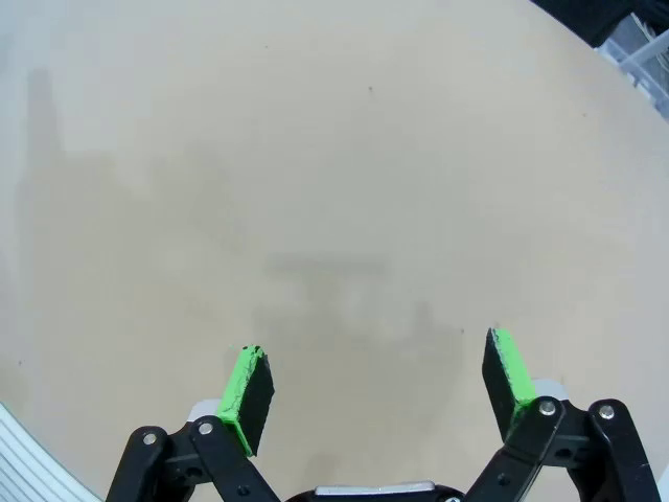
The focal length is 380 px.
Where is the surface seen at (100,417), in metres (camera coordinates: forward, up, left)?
(0.257, -0.129, 0.188)

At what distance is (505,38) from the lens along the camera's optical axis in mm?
302

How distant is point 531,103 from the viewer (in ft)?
0.951

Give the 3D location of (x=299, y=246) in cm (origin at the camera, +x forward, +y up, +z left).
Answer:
(27.5, 1.1, 2.1)

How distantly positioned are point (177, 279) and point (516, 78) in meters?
0.341

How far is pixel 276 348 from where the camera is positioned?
0.863 ft

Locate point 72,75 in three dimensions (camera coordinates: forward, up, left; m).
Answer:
(0.318, 0.205, 0.284)

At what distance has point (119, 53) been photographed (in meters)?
0.320

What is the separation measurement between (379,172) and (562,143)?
0.174 metres

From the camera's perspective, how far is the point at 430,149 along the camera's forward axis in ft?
0.925

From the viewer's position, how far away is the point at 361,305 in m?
0.264

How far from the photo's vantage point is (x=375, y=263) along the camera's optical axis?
26.9cm

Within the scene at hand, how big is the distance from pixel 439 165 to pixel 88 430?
0.362m

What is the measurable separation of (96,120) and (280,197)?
0.209 m

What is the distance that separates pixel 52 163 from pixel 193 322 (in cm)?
22.6

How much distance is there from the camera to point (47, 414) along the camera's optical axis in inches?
10.15

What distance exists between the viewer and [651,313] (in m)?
0.255

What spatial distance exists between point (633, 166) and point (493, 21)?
0.201 m
